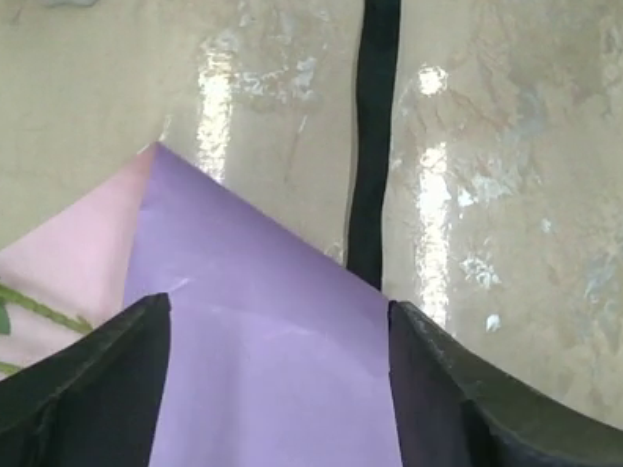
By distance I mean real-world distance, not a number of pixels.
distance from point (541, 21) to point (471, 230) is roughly 15.2 cm
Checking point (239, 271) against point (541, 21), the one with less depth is point (239, 271).
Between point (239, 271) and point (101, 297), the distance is 10.5 cm.
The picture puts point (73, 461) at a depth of 8.7 cm.
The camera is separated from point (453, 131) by 38.9 cm.
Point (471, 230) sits 38.2 cm from the camera.
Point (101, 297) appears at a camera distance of 35.9 cm.
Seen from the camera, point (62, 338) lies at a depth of 35.4 cm.
